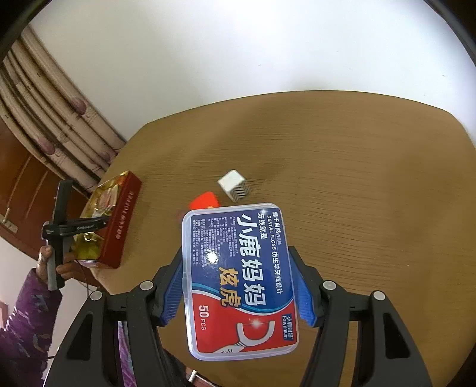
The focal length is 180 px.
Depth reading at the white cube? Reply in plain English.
In this image, the depth of the white cube is roughly 9.7 in.
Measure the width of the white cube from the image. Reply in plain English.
The real-world width of the white cube is close to 1.3 in.
